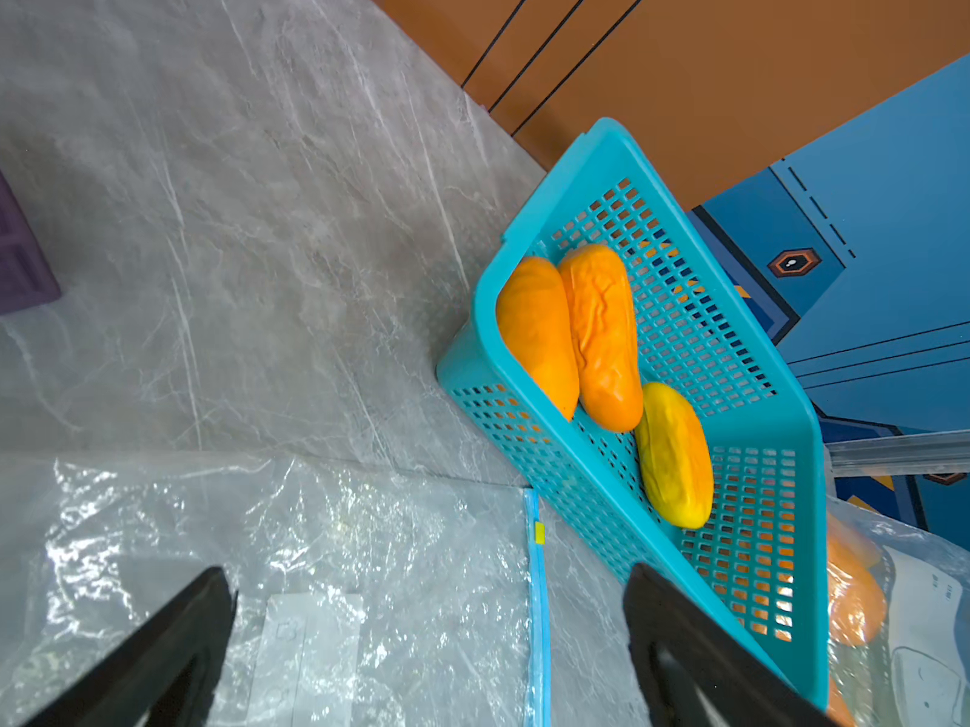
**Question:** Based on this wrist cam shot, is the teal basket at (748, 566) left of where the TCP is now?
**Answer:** no

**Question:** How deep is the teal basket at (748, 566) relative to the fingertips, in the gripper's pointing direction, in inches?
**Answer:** 6.5 inches

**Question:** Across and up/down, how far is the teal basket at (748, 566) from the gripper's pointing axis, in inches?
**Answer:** 10.4 inches to the right, then 8.3 inches down

